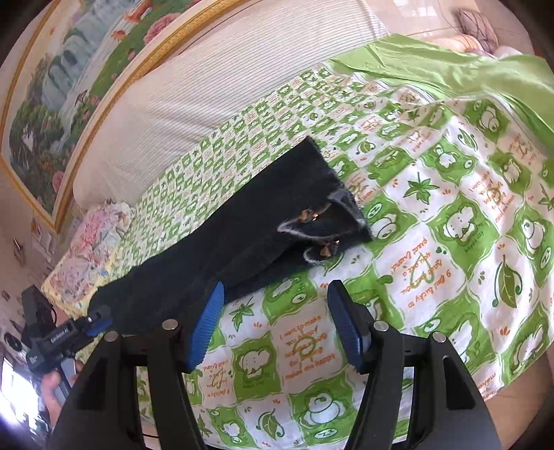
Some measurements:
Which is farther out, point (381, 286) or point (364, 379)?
point (381, 286)
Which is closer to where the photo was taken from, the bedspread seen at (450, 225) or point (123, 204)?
bedspread seen at (450, 225)
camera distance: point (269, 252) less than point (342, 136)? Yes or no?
Yes.
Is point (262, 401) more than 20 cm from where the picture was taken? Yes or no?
No.
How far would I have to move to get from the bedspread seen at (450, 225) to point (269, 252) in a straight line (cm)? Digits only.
12.7
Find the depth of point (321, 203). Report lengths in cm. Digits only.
14.2
